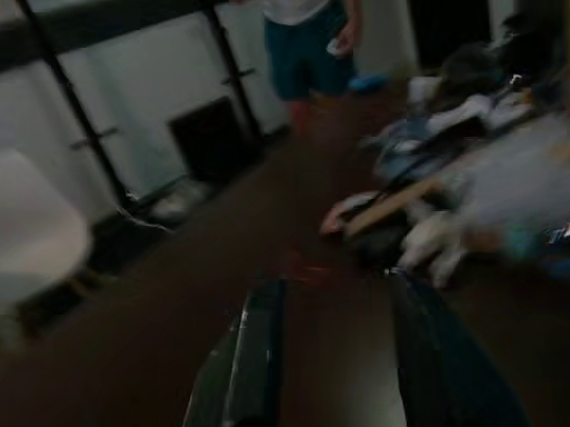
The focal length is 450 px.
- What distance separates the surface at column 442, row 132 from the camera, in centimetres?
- Around 55.4 cm.
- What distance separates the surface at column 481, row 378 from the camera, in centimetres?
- Around 7.4 cm.
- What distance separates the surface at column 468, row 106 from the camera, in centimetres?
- Around 55.8 cm.
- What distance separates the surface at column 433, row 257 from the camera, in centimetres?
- Around 37.2 cm.
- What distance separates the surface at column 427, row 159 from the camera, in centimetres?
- Around 53.3 cm.
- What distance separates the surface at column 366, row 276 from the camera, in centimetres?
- Around 40.7 cm.
